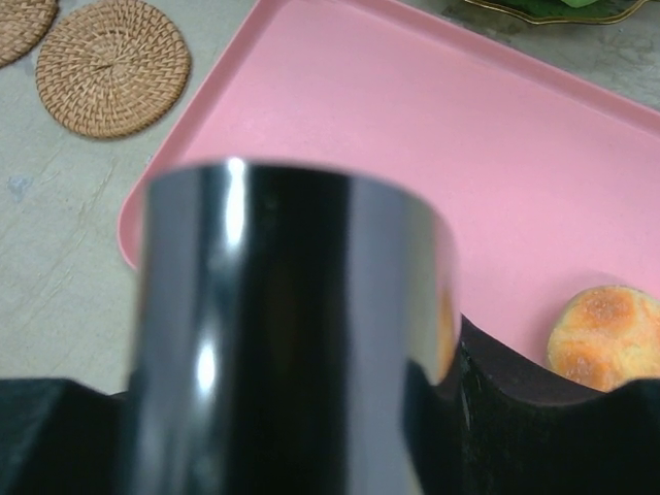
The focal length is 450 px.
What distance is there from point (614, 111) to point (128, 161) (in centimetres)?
29.6

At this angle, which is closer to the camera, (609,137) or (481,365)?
(481,365)

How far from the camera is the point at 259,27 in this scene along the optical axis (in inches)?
11.60

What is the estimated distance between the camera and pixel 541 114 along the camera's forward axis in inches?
10.13

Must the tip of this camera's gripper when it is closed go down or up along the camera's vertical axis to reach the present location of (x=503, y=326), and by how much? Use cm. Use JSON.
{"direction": "down", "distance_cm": 2.5}

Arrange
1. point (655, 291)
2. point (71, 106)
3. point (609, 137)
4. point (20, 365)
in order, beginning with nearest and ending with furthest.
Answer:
1. point (655, 291)
2. point (609, 137)
3. point (20, 365)
4. point (71, 106)

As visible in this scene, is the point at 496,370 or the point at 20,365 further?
the point at 20,365

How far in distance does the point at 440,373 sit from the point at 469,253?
0.18m

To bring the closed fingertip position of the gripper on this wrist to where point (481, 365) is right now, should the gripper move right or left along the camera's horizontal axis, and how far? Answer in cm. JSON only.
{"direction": "right", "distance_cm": 1.7}

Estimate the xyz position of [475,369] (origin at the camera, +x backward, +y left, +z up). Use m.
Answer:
(-0.080, -0.027, -0.022)

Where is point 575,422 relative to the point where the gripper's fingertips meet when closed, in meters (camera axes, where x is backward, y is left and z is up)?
(0.118, -0.006, 0.005)

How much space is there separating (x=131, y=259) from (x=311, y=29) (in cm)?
18.1

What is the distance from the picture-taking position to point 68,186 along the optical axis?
0.958 feet

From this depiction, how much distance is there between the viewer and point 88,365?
0.26 meters

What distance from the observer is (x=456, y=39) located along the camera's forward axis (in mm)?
272

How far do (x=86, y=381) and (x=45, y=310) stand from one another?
1.95 inches

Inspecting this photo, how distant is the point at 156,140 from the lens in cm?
29.1

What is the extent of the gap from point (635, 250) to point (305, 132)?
202mm

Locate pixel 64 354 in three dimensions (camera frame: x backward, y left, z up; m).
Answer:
(-0.268, 0.151, -0.061)

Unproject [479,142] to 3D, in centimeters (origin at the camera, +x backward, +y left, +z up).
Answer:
(-25.9, -8.8, 6.2)

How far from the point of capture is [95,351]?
0.27 metres

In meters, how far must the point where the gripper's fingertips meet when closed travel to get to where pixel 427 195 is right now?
0.13

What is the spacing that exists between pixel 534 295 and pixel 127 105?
0.891 ft

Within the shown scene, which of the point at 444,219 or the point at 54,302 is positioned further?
the point at 54,302

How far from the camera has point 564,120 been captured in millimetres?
255

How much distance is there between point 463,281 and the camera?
0.797ft

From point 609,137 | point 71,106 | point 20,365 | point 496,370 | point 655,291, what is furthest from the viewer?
point 71,106
